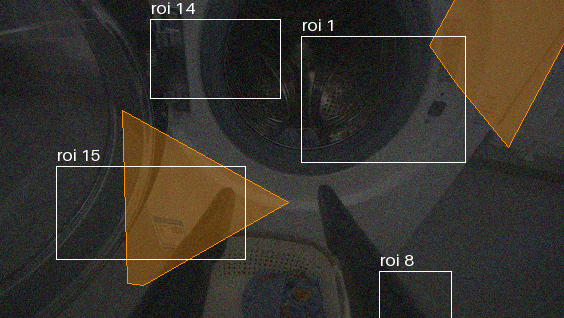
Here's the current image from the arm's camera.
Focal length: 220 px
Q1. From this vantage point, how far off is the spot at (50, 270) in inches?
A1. 6.5 inches

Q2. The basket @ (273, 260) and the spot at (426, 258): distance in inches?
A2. 18.7 inches

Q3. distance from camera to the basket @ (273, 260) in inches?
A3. 19.6 inches

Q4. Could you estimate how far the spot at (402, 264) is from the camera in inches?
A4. 23.8 inches

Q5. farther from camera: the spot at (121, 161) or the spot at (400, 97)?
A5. The spot at (400, 97)

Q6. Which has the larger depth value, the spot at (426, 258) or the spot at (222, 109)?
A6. The spot at (426, 258)

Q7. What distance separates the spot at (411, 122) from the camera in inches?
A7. 13.4 inches

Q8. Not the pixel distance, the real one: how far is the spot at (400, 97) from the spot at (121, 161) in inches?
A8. 14.2 inches

